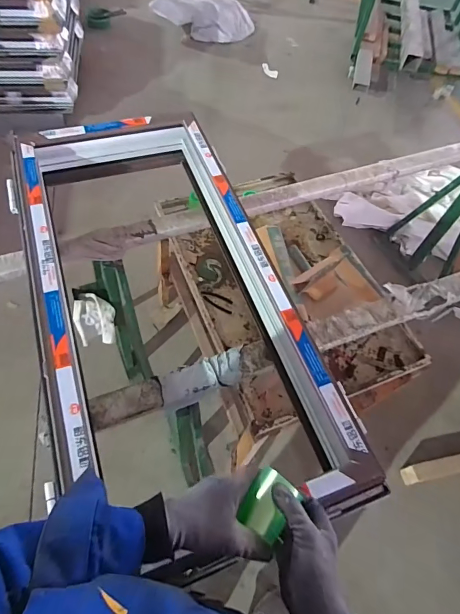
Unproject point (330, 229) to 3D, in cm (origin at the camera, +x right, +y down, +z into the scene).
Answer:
(34.2, -26.8, 137.4)

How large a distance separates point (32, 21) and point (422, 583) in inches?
111.66

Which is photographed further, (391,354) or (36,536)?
(391,354)

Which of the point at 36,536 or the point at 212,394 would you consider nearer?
the point at 36,536

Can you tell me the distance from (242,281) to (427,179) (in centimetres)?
202.4

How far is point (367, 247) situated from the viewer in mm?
2218

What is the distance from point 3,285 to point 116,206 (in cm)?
85.7

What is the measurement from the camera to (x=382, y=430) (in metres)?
1.569

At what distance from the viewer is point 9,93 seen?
2120mm

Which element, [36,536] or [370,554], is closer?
[36,536]

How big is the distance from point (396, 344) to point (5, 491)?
4.738 ft

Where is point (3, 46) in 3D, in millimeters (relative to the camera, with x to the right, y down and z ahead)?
(-1162, -1339, 1909)

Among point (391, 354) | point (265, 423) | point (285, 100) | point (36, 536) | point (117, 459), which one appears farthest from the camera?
point (285, 100)

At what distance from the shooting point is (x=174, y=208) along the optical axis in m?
1.351

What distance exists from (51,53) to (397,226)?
203.3cm

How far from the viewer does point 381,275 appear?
2222 mm

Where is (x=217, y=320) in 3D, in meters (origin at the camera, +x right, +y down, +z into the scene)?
(-0.038, 0.036, 1.163)

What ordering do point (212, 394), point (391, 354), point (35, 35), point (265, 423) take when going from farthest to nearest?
point (35, 35)
point (212, 394)
point (391, 354)
point (265, 423)

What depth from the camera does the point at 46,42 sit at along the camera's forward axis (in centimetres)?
194.7

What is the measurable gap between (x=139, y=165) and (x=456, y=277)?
0.887 meters

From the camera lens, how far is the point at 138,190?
236.4 cm

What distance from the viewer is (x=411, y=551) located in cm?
140.0

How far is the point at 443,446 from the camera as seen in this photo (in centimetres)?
151.4
